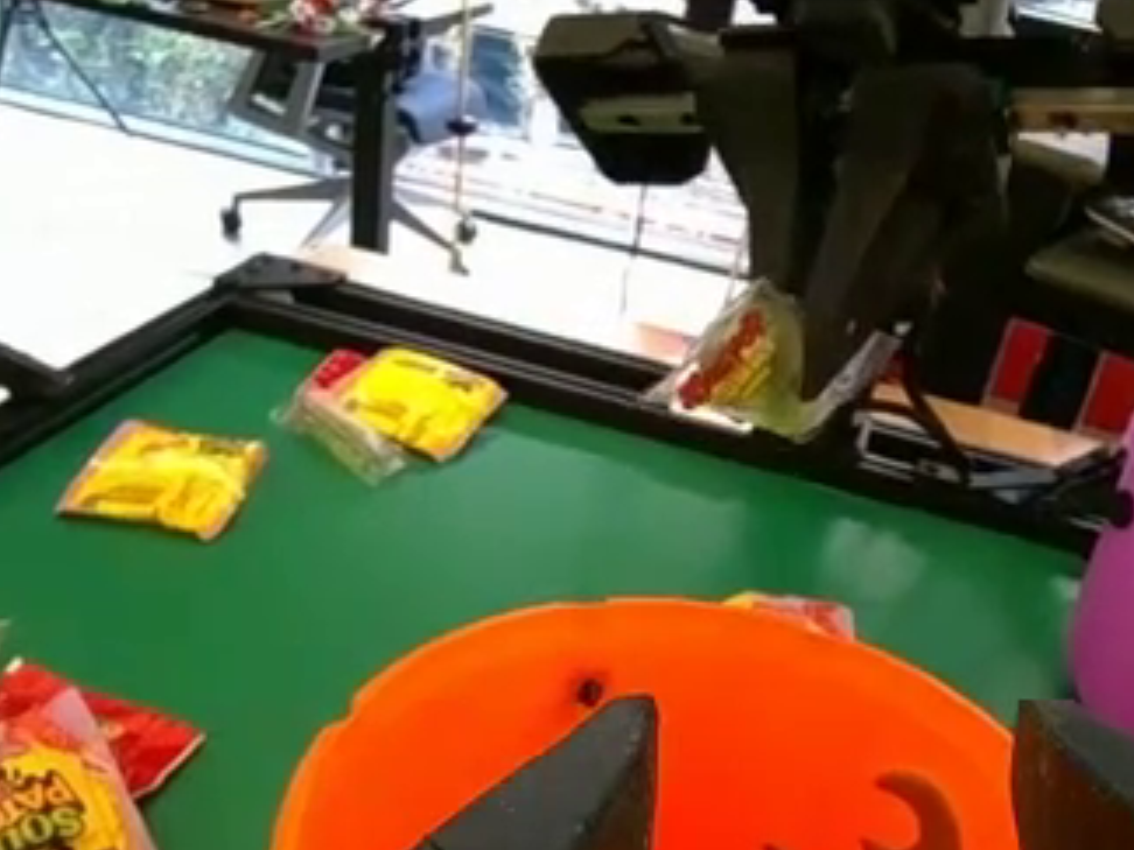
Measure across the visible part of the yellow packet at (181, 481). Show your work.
Actual span ≈ 7.6 cm
Endpoints: (90, 463), (244, 494)
Span in the image = √((244 − 90)² + (494 − 463)²) = 157 px
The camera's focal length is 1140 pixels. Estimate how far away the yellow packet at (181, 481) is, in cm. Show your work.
Distance from the camera = focal length × actual span ÷ span in the image = 1140 × 7.6 ÷ 157 = 55.2 cm
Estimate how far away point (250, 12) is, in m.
1.773
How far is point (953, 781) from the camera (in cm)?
28.7
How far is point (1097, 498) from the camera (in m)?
0.645
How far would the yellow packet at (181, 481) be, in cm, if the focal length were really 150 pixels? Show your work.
Distance from the camera = focal length × actual span ÷ span in the image = 150 × 7.6 ÷ 157 = 7.3 cm
